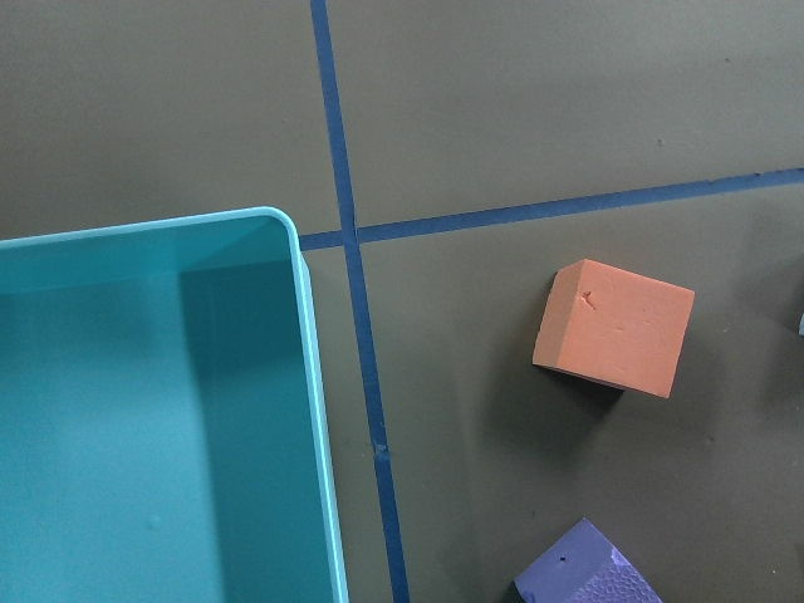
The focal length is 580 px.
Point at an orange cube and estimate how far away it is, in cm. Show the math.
Pixel: (612, 329)
Opposite edges: (546, 307), (681, 345)
Apparent span = sqrt((681 - 546)^2 + (345 - 307)^2) = 140 px
True span: about 7.8 cm
Distance = focal length * true span / apparent span = 580 * 7.8 / 140 = 32.3 cm
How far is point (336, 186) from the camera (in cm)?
37.3
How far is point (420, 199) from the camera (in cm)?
37.4
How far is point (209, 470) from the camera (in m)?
0.362
